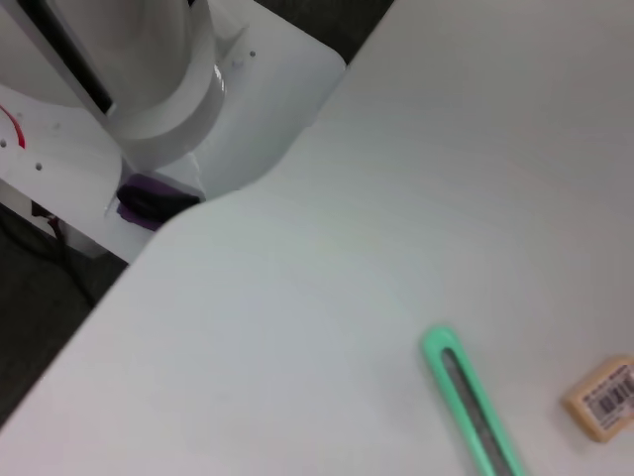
Q: What's the distance between point (507, 457) and the art knife seen at (475, 415)? Tell me briefly.
A: approx 2.0 centimetres
Q: Depth of point (146, 143) from the viewer? Answer in a sentence.
A: I'd say 70.1 centimetres.
Q: Determine whether the art knife seen at (475, 415) is positioned at a distance of less than 10 centimetres from the camera. Yes or no?
A: No
Q: Which object, point (449, 48) or point (107, 272), has more distance to the camera? Answer in a sentence.
A: Point (107, 272) lies farther out.
Q: Distance of point (298, 175) from the lens? Answer in a sentence.
A: That's 26.8 centimetres.
Q: Tell me if point (611, 40) is beyond 60 centimetres from the camera. Yes or no?
A: No
Q: So how far is point (146, 143) from point (107, 272)? Tell me briefly.
A: Best guess: 45.5 centimetres.
